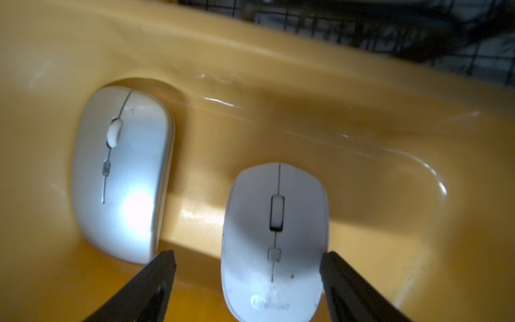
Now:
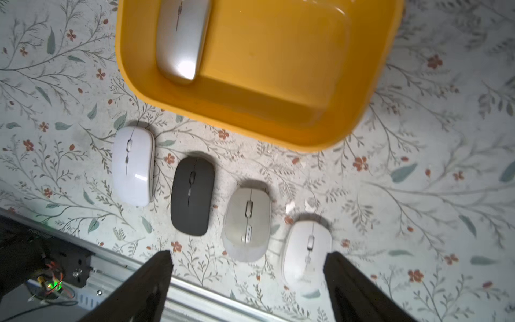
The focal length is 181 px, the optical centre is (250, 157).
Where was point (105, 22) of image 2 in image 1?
out of view
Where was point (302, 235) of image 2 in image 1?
out of view
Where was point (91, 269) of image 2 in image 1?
out of view
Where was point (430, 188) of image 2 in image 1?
out of view
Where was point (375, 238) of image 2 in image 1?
out of view
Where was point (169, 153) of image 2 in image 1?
out of view
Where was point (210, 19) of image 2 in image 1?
[180, 154]
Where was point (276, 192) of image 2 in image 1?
out of view
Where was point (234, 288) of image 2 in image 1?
out of view
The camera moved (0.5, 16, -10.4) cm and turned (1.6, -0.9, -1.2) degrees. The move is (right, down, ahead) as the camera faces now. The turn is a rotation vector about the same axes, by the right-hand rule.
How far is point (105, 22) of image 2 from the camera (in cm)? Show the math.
Same point in image 1: out of view, so can't triangulate
Depth ≈ 24.5 cm
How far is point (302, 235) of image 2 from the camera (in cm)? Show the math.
Same point in image 1: out of view, so can't triangulate
Depth ≈ 24.9 cm
